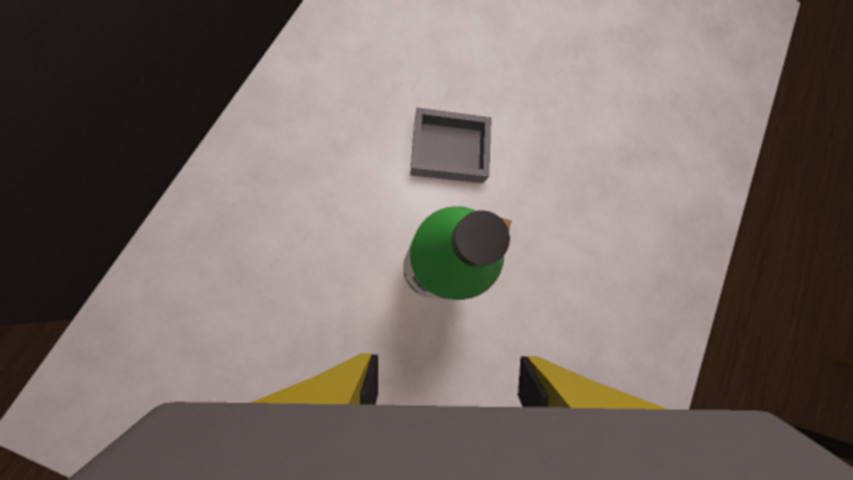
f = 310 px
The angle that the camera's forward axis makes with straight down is 12°.
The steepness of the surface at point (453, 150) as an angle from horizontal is 0°.
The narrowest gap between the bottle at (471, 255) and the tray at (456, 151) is 7.3 centimetres.
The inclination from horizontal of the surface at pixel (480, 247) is 0°.
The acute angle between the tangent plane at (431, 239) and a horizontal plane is 61°.
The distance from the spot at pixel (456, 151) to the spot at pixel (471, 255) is 24.9 centimetres.
